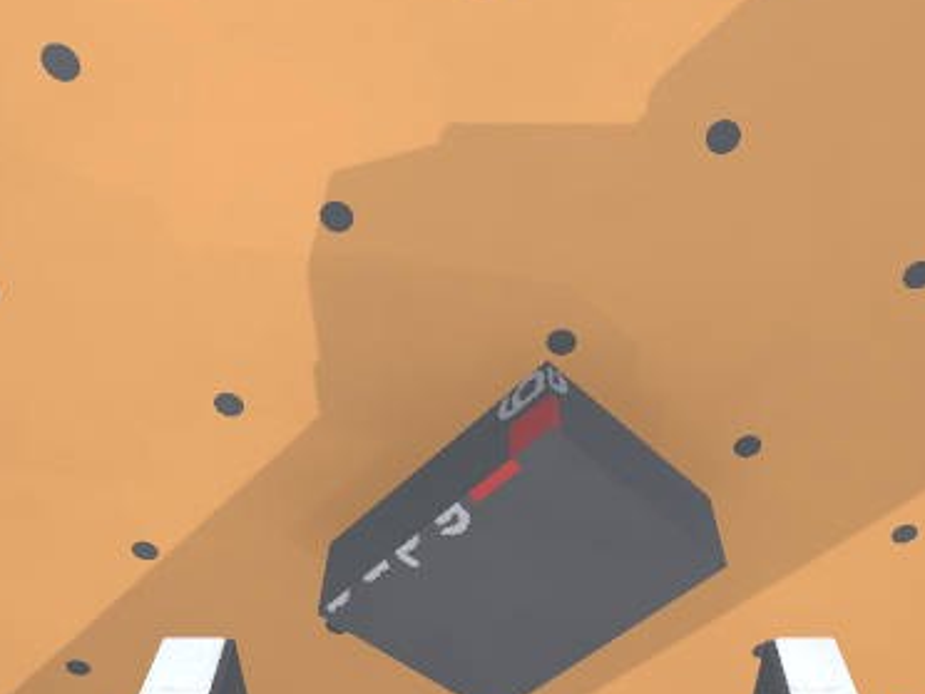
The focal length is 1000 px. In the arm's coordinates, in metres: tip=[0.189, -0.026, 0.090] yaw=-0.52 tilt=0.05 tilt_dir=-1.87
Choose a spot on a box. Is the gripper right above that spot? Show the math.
Box: pixel (520, 548)
Where the gripper would land: (500, 535)
Error right in the image ≈ 0.004 m
Error up in the image ≈ -0.003 m
Image right, in the arm's axes = (cos(yaw), sin(yaw)) = (cos(-0.52), sin(-0.52)) = (0.868, -0.497)
Image up, in the arm's axes = (-sin(yaw), cos(yaw)) = (0.497, 0.868)
Move = error right × image right + error up × image up = 0.004 × (0.868, -0.497) + (-0.003) × (0.497, 0.868) = (0.002, -0.005) m
New position = tip + move = (0.189, -0.026) + (0.002, -0.005) = (0.191, -0.031) m
Length of the move = √(0.002² + (-0.005)²) = 0.005 m
Lined up (within 0.02 m)? 0.005 < 0.02, so yes
